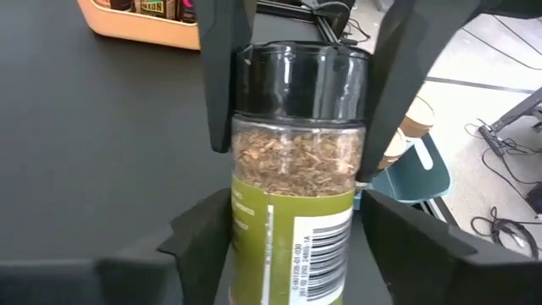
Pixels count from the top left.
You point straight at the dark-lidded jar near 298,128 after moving zero centimetres to the left and four centimetres up.
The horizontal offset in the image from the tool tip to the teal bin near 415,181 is seventeen centimetres to the right.
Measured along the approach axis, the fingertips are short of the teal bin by twenty-two centimetres.
